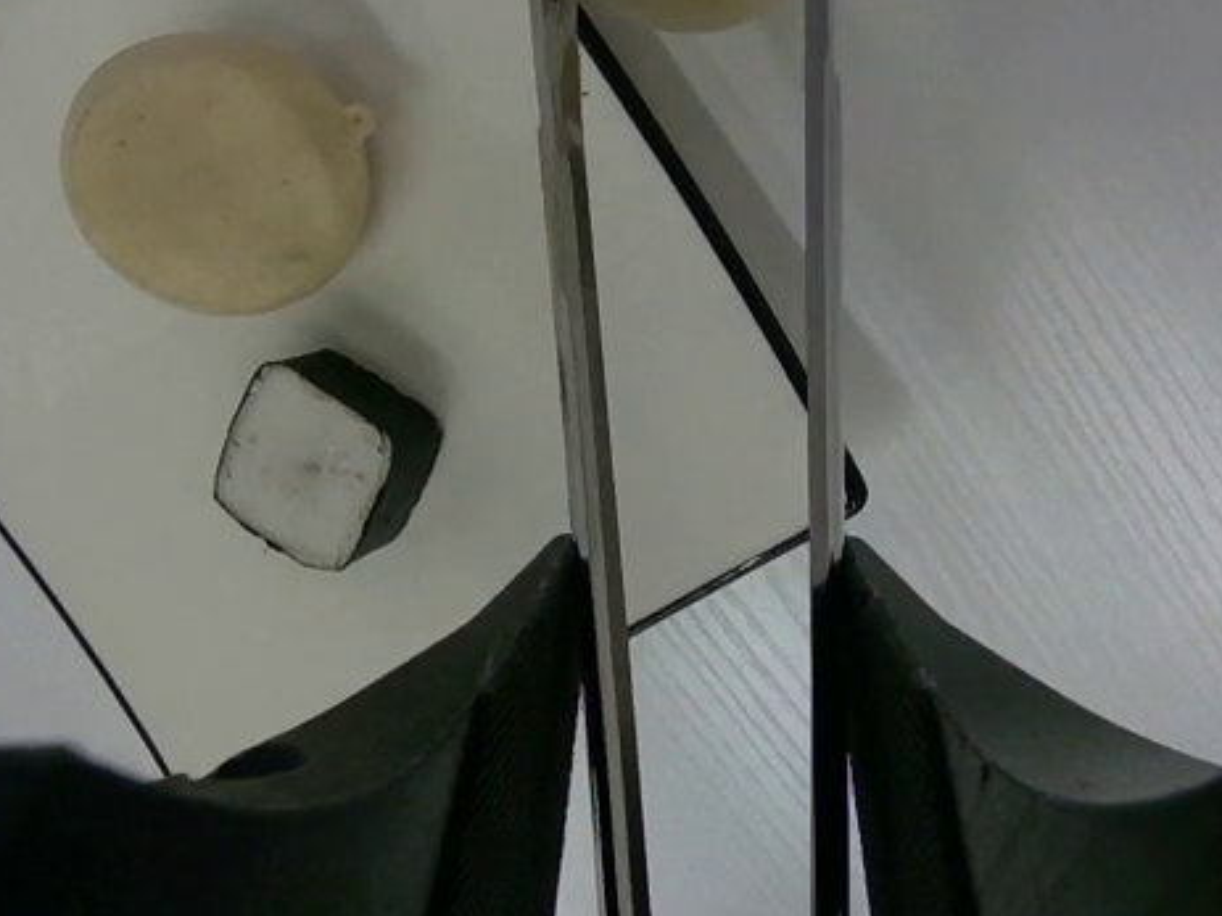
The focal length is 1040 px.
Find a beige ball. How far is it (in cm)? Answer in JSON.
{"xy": [212, 157], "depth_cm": 20.6}
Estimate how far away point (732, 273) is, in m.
0.219
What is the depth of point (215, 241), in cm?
21.3
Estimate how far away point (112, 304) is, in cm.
26.6
